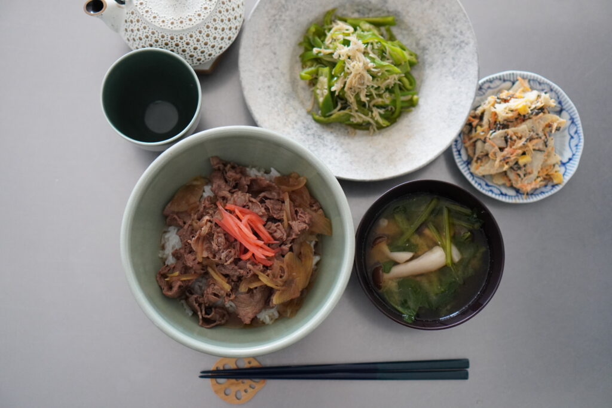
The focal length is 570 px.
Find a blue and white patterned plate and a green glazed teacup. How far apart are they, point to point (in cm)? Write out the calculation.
Blue and white patterned plate: at (561, 138), depth: about 49.5 cm
Green glazed teacup: at (152, 98), depth: about 48.4 cm
Offset in the image plane: about 35.3 cm
Depth offset = 49.5 - 48.4 = 1.1 cm
Total distance = sqrt(offset in the image plane^2 + depth offset^2) = sqrt(35.3^2 + 1.1^2) = 35.3 cm
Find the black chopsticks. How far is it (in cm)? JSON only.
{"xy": [354, 371], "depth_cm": 48.1}
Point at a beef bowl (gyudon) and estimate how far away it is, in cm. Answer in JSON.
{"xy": [236, 241], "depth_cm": 40.2}
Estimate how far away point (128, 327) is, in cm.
48.7
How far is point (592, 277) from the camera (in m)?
0.53
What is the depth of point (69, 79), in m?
0.51
